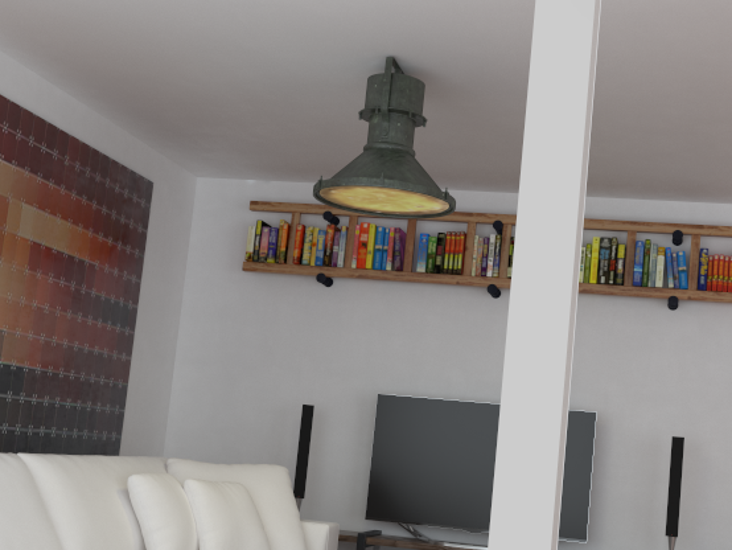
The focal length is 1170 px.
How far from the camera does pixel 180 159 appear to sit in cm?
687

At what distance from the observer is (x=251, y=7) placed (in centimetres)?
433

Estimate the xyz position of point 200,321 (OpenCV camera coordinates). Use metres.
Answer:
(-0.99, 0.28, 7.13)

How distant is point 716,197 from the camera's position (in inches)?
250

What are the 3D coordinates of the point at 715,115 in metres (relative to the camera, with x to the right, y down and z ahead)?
(1.50, -0.68, 4.95)

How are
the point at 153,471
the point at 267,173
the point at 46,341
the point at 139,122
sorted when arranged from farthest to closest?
the point at 267,173 > the point at 139,122 > the point at 46,341 > the point at 153,471

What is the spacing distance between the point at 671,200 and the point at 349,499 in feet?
8.22

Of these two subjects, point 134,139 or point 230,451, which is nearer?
point 134,139

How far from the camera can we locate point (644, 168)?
5.93 metres

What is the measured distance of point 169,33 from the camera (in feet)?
15.5

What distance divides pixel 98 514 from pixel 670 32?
108 inches

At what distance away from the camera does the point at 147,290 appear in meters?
6.72

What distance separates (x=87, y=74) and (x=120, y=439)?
2090 mm

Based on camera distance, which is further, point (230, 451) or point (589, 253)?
point (230, 451)

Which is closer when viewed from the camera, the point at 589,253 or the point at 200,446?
the point at 589,253

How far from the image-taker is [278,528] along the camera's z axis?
5.20 metres

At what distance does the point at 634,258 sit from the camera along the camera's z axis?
250 inches

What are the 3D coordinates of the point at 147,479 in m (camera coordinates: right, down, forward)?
(-0.87, 0.82, 4.73)

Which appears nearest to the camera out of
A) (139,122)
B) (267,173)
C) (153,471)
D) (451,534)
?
(153,471)

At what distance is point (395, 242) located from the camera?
671cm

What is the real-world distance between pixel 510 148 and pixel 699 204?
4.45 ft

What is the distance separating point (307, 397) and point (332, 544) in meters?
1.57

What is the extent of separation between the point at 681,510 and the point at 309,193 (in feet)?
9.31
